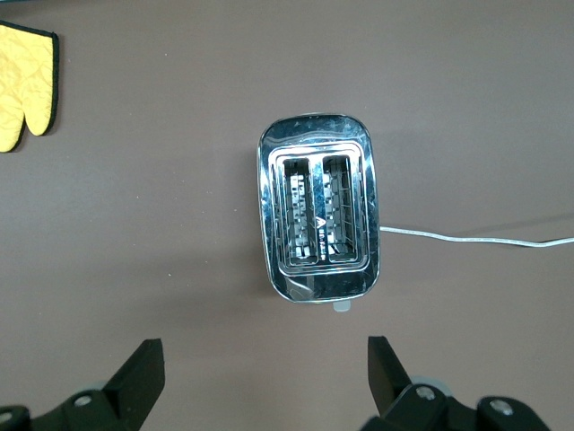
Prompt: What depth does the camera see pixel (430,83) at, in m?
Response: Close to 0.620 metres.

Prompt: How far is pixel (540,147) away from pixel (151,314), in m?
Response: The distance is about 0.781 metres.

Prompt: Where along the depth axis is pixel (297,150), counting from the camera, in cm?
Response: I'd estimate 44.8 centimetres.

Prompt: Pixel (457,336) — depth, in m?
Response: I'd say 0.647 metres.

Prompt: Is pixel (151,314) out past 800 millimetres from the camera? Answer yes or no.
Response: no

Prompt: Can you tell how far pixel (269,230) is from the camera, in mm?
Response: Its depth is about 459 millimetres.

